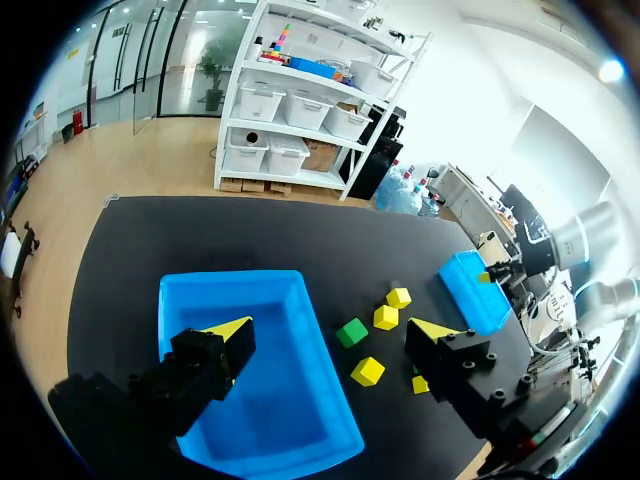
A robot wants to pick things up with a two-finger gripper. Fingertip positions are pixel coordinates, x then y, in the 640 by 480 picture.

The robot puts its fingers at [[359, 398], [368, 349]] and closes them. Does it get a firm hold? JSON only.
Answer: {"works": true}

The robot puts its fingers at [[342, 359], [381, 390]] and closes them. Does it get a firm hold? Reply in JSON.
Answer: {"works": true}

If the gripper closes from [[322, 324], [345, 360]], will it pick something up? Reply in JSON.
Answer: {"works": false, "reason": "slips"}

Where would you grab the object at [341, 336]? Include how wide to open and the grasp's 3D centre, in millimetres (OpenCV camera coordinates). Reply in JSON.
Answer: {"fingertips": [[342, 354], [349, 316]], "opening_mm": 65, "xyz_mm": [24, 132, 288]}

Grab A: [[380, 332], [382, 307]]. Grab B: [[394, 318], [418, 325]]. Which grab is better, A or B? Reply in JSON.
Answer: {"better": "A", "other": "misses"}

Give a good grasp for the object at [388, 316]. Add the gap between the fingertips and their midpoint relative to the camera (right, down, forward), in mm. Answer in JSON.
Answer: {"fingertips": [[365, 310], [398, 329]], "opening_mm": 70, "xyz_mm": [88, 128, 329]}

